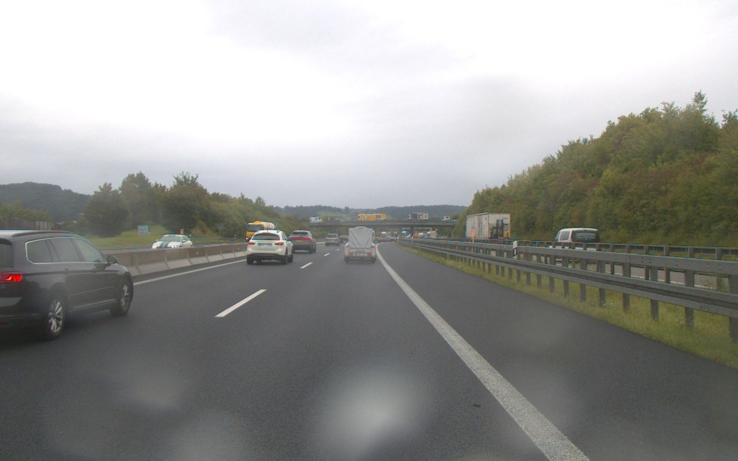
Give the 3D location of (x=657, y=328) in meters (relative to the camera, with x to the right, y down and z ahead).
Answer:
(4.63, 1.50, 10.87)

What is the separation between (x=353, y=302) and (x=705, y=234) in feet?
118

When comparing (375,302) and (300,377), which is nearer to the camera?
(300,377)

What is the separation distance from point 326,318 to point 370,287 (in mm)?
7228

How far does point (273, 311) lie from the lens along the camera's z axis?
1315cm

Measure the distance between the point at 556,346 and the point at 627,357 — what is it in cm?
105

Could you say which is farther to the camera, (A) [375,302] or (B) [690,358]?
(A) [375,302]

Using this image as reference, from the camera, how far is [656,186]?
175 feet

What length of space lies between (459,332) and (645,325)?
3.16 meters

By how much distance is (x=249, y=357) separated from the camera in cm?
828

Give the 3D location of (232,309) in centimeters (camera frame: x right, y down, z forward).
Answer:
(-272, 150, 1345)

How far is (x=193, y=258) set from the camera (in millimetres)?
30678

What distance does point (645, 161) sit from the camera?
196ft

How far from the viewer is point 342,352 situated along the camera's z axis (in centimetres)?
869

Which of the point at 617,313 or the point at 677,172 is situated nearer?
the point at 617,313

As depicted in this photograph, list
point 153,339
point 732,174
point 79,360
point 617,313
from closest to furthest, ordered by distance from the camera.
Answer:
1. point 79,360
2. point 153,339
3. point 617,313
4. point 732,174

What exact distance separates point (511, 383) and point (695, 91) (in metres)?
59.3

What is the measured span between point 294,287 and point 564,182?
208ft

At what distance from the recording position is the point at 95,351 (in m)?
8.50

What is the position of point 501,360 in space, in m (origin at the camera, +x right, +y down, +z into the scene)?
(1.60, 1.51, 8.22)

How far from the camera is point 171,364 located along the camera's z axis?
7848 mm

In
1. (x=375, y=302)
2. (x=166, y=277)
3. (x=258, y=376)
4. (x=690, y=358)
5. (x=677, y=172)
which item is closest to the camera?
(x=258, y=376)

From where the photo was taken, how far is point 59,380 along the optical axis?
6.94 metres
